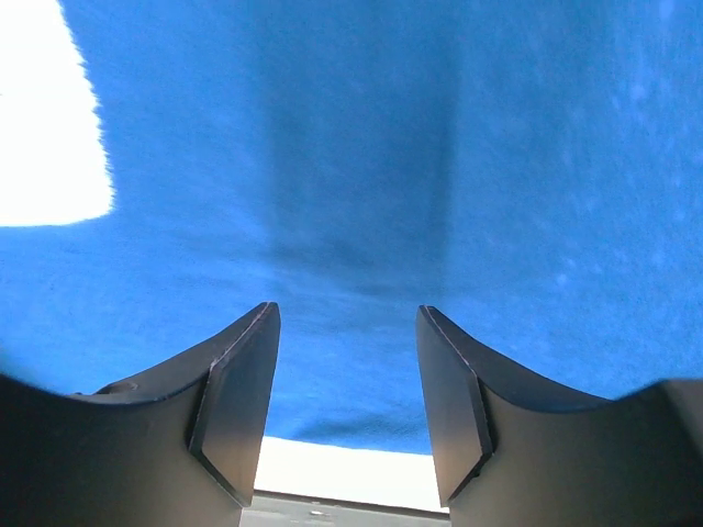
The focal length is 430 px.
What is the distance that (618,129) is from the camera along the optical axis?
132 millimetres

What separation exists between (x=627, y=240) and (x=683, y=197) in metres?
0.02

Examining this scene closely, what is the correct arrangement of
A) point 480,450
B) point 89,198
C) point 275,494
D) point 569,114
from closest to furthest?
point 480,450 < point 569,114 < point 89,198 < point 275,494

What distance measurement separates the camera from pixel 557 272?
0.513 feet

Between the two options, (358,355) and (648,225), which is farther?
(358,355)

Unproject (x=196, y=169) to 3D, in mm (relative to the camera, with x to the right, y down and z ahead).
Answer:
(-59, -35, 160)

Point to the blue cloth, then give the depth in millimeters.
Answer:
[363, 165], 150 millimeters

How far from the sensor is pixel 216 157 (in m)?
0.16

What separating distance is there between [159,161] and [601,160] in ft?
0.51

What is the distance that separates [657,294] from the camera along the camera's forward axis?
154mm

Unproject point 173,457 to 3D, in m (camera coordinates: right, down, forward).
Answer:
(-0.027, 0.029, 0.064)

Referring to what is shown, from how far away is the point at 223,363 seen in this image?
90mm

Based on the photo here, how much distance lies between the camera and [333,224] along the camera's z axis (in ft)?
0.53

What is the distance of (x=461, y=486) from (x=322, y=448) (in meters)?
0.15

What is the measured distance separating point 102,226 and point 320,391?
119mm

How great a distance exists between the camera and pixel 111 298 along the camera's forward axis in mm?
196

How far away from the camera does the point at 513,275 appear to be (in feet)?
0.52

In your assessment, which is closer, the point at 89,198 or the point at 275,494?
the point at 89,198
